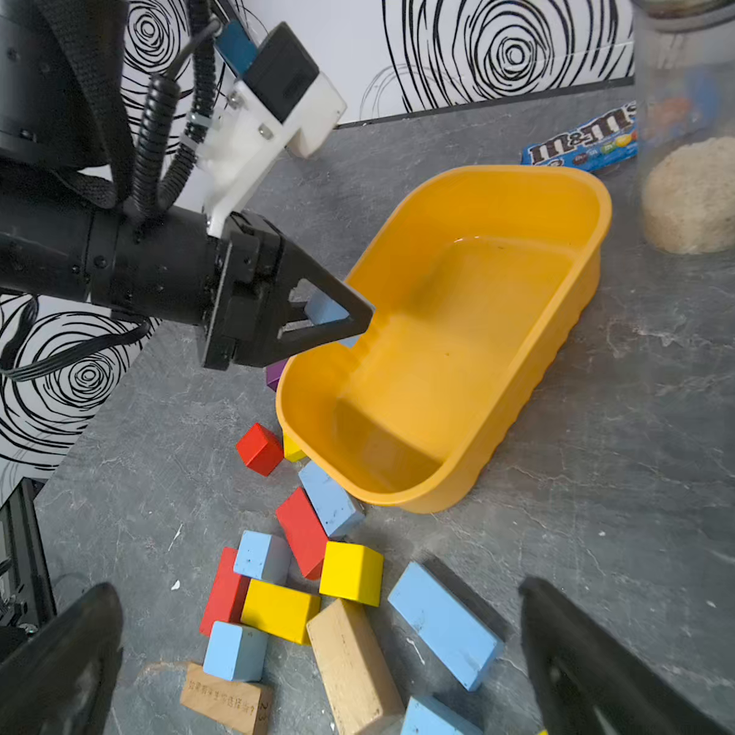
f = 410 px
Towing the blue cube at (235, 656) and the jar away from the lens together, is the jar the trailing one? yes
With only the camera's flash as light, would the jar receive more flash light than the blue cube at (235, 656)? yes
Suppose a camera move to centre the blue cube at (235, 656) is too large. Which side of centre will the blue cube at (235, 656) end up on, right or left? right
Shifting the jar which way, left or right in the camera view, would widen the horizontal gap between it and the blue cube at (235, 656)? right
